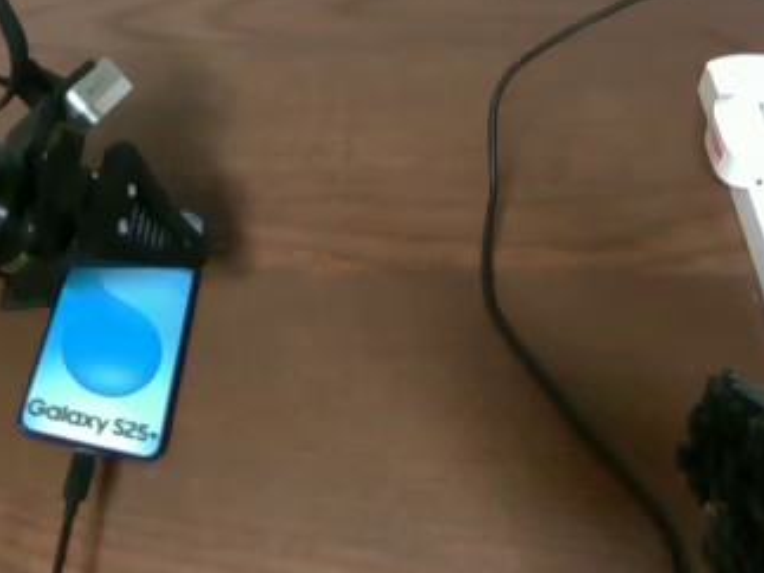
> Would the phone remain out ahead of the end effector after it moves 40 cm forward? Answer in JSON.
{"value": false}
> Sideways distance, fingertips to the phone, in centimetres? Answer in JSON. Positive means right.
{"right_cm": -10.2}
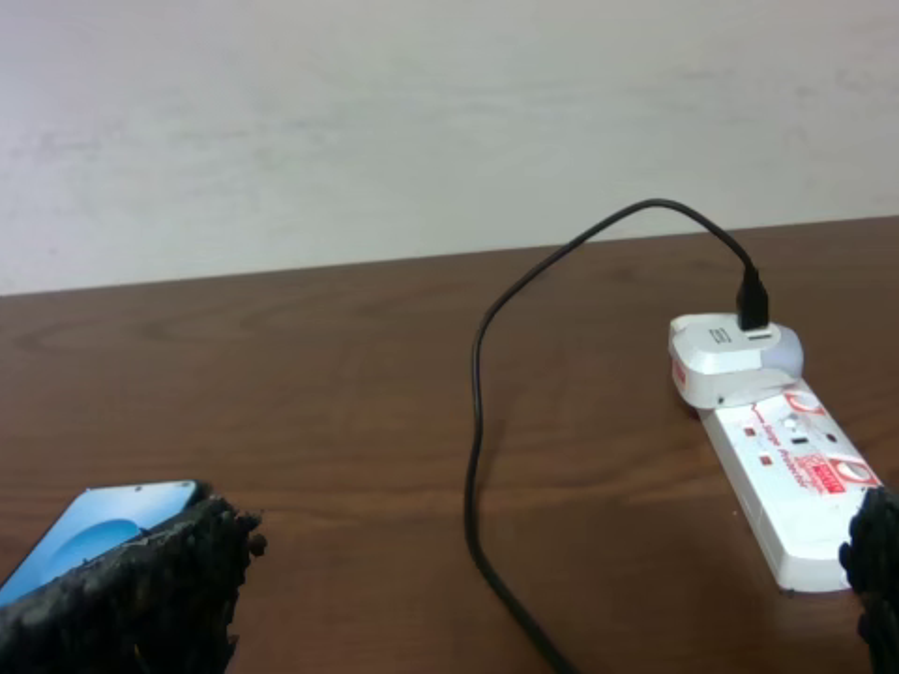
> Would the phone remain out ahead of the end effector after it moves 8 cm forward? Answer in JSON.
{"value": true}
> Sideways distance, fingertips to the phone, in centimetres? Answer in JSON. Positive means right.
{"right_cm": -23.6}
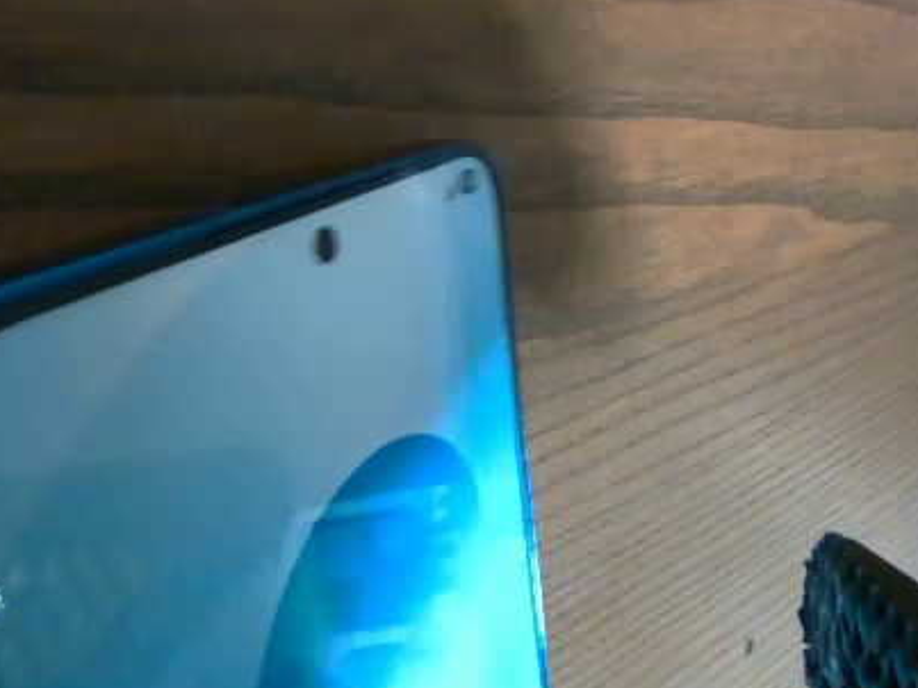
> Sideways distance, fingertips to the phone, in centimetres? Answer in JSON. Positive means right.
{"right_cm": -3.5}
